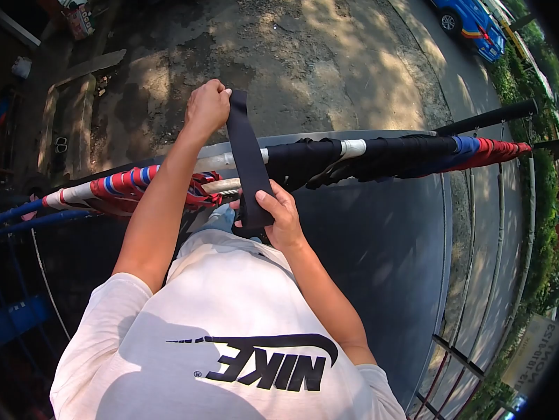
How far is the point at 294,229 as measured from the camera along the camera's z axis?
343 mm

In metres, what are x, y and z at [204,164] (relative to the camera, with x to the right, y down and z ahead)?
(-0.129, -0.078, 0.350)

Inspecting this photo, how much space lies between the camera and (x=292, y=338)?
0.749 ft

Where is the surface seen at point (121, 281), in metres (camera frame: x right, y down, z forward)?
(-0.200, 0.094, 0.208)

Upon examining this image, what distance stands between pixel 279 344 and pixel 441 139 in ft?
1.95

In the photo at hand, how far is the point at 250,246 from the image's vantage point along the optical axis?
0.50 m

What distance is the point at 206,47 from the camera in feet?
7.42

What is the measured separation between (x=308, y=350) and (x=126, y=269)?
0.885 feet

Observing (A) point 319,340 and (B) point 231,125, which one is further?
(B) point 231,125

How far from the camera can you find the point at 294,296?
0.33m

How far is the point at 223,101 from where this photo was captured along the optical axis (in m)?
0.33

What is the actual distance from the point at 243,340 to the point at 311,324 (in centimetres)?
12.0

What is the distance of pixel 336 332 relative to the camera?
1.123ft

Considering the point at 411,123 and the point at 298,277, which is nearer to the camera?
the point at 298,277

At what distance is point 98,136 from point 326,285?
342.7 cm

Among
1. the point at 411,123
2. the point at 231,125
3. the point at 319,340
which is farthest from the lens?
the point at 411,123

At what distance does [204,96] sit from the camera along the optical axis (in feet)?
1.00

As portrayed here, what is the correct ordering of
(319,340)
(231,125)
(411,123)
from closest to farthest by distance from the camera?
(319,340)
(231,125)
(411,123)

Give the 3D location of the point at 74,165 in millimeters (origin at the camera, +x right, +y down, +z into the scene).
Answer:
(-2883, -616, 1934)

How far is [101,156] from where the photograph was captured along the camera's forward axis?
6.915ft

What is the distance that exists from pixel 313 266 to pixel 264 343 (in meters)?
0.18

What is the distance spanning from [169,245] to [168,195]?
0.08 metres
